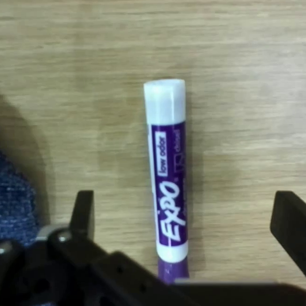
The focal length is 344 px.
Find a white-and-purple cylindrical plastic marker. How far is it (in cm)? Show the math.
Pixel: (168, 180)
Endpoints: (151, 181), (185, 180)
Span in the image = √((185 − 151)² + (181 − 180)²) = 34 px
Actual span ≈ 1.6 cm
Distance = focal length × actual span ÷ span in the image = 344 × 1.6 ÷ 34 = 16.2 cm
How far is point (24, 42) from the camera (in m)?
0.154
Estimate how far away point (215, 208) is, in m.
0.188
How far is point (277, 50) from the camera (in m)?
0.161
